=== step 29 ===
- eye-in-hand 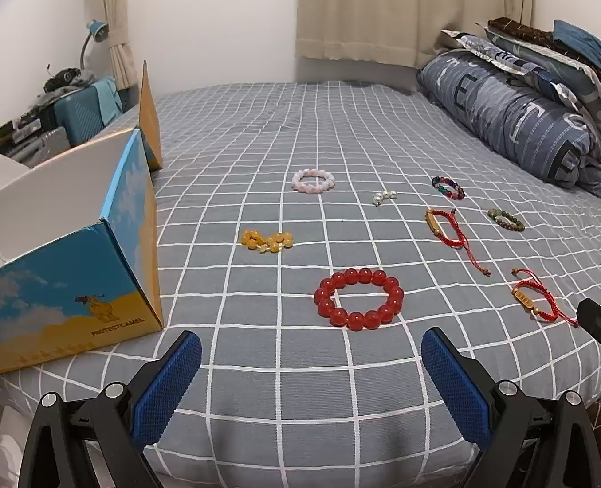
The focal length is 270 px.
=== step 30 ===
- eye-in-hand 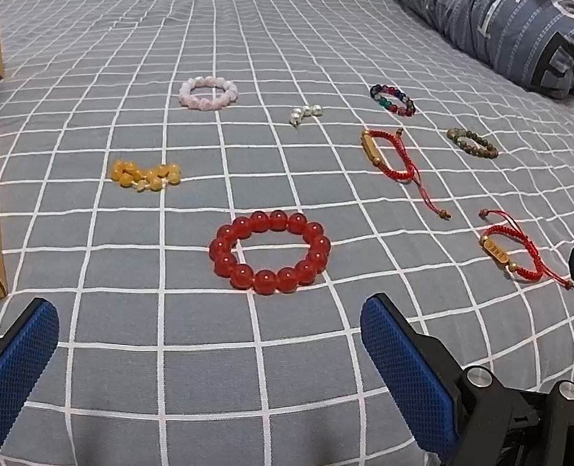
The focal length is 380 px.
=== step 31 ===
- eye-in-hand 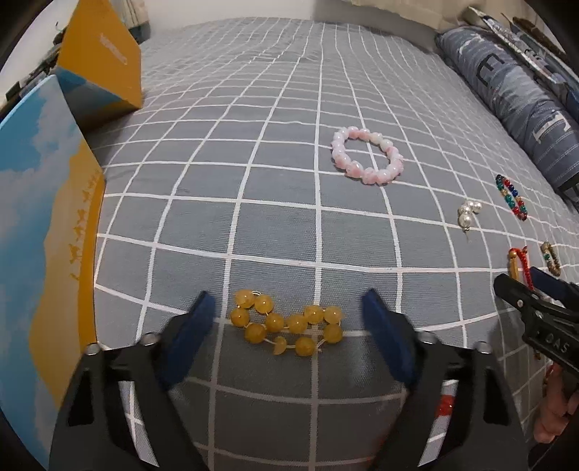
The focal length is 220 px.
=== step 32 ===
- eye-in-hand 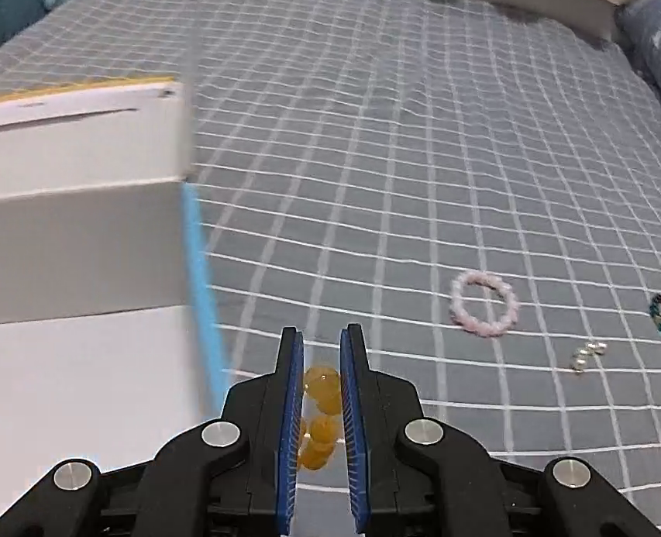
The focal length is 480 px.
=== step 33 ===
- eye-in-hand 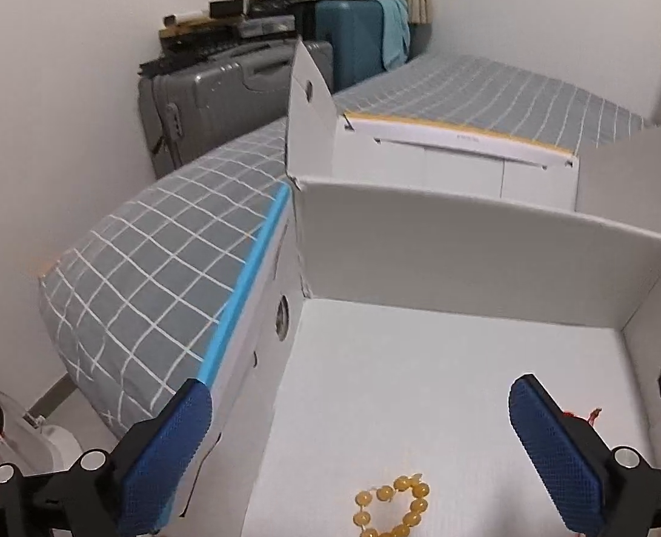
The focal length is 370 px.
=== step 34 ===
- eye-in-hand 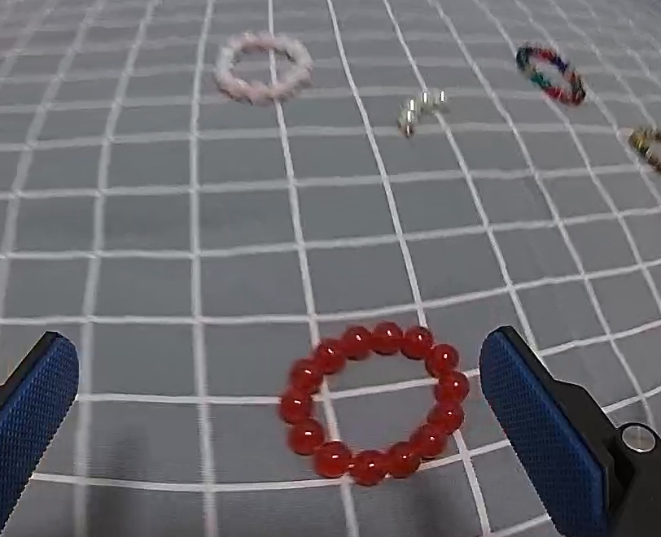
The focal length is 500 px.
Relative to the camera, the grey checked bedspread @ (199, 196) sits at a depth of 0.25m.
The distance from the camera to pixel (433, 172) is 0.28m.
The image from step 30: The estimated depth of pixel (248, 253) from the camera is 0.24m.
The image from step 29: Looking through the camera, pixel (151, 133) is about 0.39m away.
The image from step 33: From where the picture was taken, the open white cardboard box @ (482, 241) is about 0.27m away.
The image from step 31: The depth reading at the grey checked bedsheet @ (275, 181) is 0.15m.
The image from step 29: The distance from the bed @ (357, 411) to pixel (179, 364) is 0.12m.
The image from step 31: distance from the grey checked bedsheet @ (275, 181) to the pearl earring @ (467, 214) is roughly 0.16m
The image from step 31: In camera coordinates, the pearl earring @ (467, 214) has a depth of 0.14m.
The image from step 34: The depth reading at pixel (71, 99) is 0.28m.
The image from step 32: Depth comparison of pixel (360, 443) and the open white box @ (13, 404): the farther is the open white box @ (13, 404).
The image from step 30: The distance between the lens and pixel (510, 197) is 0.33m.
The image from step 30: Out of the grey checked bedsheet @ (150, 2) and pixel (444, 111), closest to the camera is pixel (444, 111).
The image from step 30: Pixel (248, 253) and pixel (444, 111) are 0.35m apart.
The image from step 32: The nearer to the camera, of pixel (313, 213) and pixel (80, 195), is pixel (80, 195).
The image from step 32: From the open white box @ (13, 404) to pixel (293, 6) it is 0.96m.
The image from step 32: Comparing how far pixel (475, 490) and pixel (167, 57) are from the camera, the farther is pixel (167, 57).
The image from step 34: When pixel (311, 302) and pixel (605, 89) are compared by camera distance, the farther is pixel (605, 89).
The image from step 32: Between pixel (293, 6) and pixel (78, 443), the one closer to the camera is pixel (78, 443).
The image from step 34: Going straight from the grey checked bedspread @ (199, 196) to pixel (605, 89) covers 0.33m.
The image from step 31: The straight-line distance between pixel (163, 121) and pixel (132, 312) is 0.21m.
